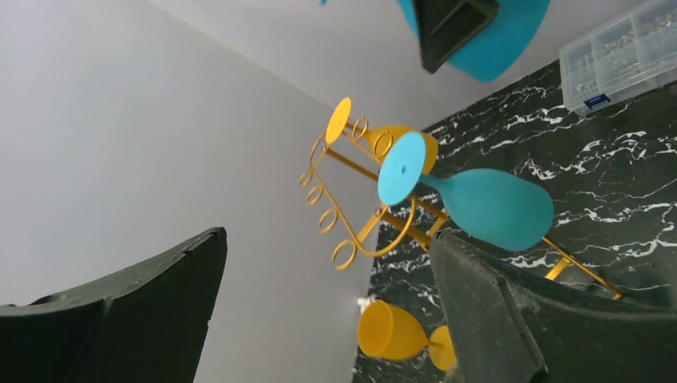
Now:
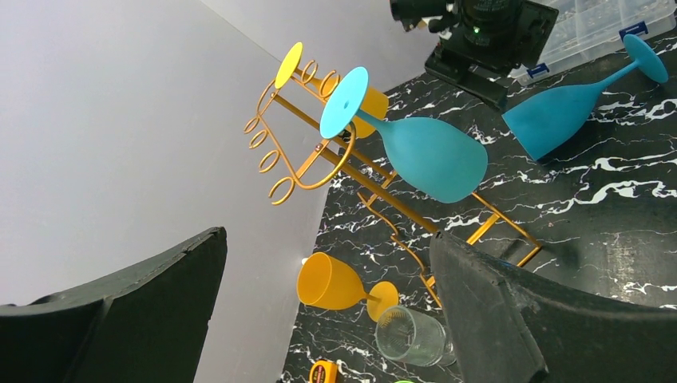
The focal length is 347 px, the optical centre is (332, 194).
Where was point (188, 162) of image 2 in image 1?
[245, 211]
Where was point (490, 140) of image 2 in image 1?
[549, 174]
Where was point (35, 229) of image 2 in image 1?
hidden
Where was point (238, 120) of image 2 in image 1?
[289, 166]
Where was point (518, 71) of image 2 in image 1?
[574, 103]
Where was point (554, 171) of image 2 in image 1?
[628, 208]
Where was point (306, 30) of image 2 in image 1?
[349, 76]
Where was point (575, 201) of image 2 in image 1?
[658, 243]
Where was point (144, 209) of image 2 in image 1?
hidden
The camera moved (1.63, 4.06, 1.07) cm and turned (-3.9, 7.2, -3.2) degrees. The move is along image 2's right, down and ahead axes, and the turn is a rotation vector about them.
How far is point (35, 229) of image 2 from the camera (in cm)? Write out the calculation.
Match in image 1: hidden, so can't triangulate
Depth ~ 54.6 cm
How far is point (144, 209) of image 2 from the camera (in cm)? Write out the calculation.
Match in image 1: hidden, so can't triangulate
Depth ~ 64.9 cm
